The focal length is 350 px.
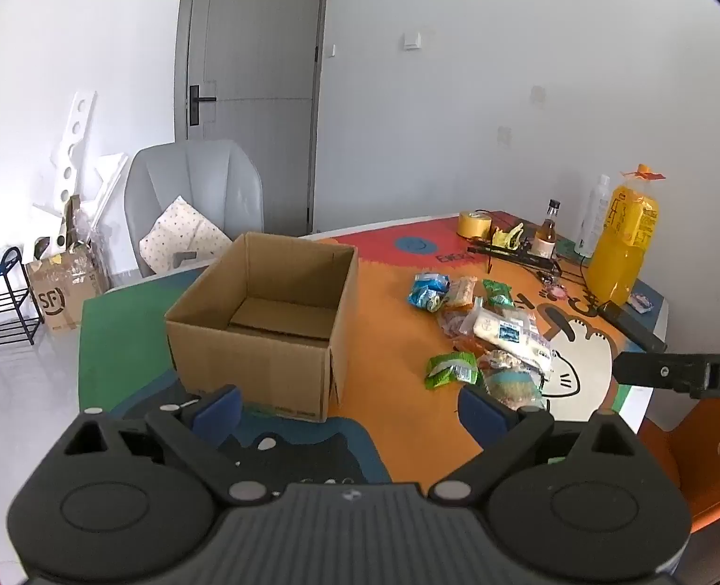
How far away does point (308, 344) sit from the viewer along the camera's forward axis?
0.418 metres

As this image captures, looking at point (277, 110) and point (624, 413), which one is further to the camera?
point (277, 110)

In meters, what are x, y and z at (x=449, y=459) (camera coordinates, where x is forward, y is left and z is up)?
(0.299, -0.086, -0.158)

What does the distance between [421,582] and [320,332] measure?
0.406 metres

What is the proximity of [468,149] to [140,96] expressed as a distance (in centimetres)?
164.6

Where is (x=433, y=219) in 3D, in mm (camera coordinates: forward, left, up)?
(907, -196, 195)

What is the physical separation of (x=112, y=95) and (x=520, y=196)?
1962 mm

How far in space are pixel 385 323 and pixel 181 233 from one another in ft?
2.723

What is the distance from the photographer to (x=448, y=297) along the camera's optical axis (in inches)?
20.36

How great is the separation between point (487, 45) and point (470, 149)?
0.427m

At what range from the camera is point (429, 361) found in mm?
410

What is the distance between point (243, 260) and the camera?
454 mm

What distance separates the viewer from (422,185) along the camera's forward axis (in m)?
1.463

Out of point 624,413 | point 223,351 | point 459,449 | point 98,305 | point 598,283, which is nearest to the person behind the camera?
point 223,351

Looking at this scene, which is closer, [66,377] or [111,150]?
[66,377]

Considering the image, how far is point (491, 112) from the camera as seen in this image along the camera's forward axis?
3.527 feet

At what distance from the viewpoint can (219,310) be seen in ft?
1.283

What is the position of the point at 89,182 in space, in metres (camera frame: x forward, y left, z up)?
(1.379, 1.436, 0.608)

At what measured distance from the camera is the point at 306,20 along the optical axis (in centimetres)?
164.9

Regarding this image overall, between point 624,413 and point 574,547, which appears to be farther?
point 624,413

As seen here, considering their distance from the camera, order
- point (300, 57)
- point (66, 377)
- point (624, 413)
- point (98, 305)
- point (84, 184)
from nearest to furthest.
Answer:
point (624, 413) < point (98, 305) < point (66, 377) < point (84, 184) < point (300, 57)

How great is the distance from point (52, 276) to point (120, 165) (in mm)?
652

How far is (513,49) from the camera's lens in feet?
2.960
